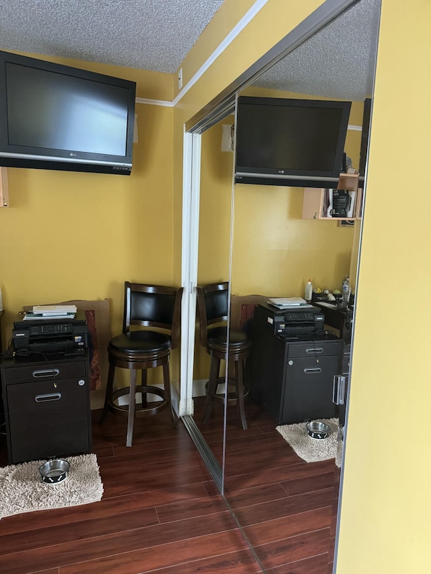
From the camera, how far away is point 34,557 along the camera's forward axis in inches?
70.2

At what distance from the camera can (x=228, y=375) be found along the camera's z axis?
2.18 m

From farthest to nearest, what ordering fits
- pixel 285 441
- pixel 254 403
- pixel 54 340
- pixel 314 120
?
1. pixel 54 340
2. pixel 254 403
3. pixel 285 441
4. pixel 314 120

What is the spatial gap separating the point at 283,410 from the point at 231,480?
796mm

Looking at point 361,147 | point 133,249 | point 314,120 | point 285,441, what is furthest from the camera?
point 133,249

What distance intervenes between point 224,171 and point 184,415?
184cm

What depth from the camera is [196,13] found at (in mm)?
2035

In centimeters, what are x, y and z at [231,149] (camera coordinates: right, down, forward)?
(8, -72, 211)

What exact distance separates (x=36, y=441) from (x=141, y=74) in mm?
2568

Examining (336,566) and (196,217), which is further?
(196,217)

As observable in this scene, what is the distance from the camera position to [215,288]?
2.43m

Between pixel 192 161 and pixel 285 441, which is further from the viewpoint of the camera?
pixel 192 161

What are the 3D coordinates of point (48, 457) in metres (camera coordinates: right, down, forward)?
(-1.02, 1.04, 2.44)

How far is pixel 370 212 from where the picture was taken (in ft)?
3.30

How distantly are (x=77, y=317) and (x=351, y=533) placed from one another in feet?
6.70

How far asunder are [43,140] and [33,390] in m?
1.46

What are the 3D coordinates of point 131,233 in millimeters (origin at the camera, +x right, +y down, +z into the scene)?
(-643, -408, 3064)

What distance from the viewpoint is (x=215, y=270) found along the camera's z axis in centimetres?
243

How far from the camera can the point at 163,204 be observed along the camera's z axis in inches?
122

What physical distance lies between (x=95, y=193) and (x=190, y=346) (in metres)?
1.32

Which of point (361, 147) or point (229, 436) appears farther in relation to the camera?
point (229, 436)

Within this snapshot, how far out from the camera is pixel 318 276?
1.30m

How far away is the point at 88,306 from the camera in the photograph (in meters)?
3.01
